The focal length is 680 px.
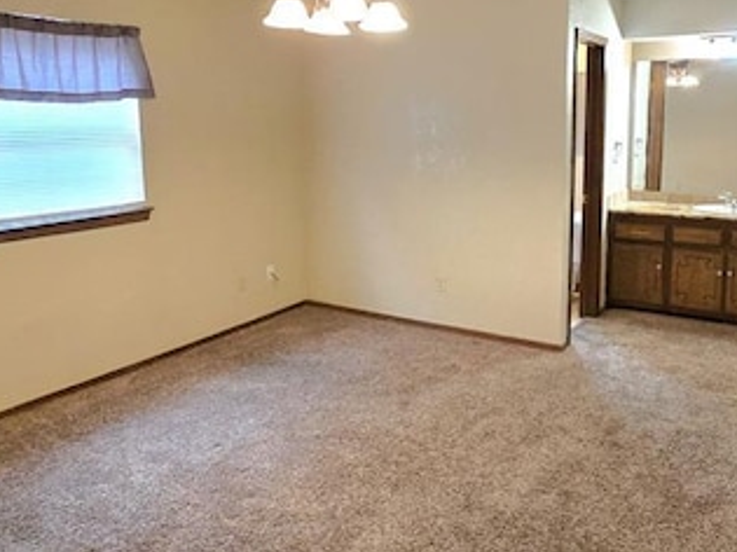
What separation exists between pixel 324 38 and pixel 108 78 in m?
1.68

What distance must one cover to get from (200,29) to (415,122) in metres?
1.52

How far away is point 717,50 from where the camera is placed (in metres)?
4.76

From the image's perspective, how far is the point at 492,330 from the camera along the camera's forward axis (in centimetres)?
462

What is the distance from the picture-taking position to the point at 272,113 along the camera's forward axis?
4.87 meters

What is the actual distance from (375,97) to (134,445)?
8.98 ft

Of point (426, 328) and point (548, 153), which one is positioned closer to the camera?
point (548, 153)

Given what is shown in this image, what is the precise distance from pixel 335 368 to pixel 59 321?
1.53 metres

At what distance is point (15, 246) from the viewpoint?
3556 millimetres

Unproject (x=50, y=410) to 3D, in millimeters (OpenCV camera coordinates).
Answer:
(-1620, 668, 3734)

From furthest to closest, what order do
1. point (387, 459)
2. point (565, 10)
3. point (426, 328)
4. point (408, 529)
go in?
point (426, 328)
point (565, 10)
point (387, 459)
point (408, 529)

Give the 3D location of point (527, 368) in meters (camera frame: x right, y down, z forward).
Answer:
(0.96, 0.53, 4.09)

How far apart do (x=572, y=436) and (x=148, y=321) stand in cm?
257

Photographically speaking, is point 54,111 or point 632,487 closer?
point 632,487

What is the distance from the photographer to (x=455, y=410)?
358 cm

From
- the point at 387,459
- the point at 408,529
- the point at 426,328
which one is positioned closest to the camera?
the point at 408,529

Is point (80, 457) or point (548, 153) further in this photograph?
point (548, 153)

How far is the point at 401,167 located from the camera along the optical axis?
477 cm

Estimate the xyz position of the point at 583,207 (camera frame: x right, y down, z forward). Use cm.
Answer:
(158, -51, 483)

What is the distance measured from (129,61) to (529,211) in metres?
2.53

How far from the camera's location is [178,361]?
439cm

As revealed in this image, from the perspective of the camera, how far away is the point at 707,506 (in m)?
2.65

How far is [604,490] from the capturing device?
9.20 feet
